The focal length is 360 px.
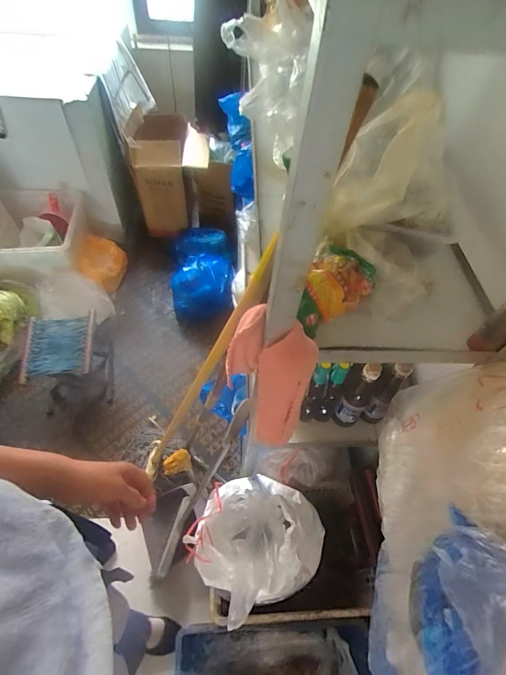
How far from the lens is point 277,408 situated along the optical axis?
600 mm

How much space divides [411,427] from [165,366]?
1246 millimetres

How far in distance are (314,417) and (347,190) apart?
0.528 m

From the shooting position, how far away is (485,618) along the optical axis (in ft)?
1.118

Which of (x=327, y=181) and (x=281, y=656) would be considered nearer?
(x=327, y=181)

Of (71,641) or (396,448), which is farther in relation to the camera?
(396,448)

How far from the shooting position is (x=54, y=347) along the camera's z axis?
133.9cm

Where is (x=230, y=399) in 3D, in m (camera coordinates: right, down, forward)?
(-0.075, 0.207, 1.204)

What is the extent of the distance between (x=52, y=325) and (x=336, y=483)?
118.1 cm

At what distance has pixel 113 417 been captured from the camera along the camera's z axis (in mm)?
1599

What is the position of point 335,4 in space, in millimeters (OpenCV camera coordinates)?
(50, -201, 216)

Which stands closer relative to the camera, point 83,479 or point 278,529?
point 83,479

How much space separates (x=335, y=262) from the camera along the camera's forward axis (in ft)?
1.868

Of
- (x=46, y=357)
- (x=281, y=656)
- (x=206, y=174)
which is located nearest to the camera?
(x=281, y=656)

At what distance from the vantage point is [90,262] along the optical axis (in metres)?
1.691

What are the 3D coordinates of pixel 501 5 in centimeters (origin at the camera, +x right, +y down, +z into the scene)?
(15.6, -20.8, 22.5)

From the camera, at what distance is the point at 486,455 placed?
44.0 cm

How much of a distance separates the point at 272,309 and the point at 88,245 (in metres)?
1.501

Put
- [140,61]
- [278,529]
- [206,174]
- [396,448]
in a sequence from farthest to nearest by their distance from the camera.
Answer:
[140,61] → [206,174] → [278,529] → [396,448]

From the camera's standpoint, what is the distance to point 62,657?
9.98 inches

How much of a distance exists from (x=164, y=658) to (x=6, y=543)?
3.659 ft

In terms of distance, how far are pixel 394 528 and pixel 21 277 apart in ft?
5.571

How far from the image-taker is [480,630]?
339 millimetres
